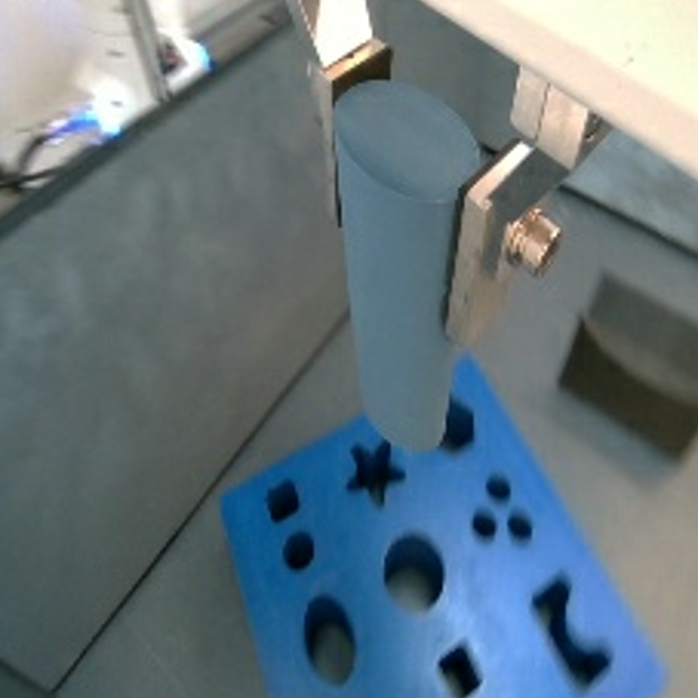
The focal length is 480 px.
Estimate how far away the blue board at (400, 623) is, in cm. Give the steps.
Real span ≈ 22.5 cm
Endpoints: (272, 695), (574, 528)
Span in the image = √((574 − 272)² + (695 − 528)²) = 345 px
Distance = focal length × real span ÷ span in the image = 480 × 22.5 ÷ 345 = 31.3 cm
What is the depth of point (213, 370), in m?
0.425
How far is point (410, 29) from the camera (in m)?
0.586
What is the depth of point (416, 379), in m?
0.159
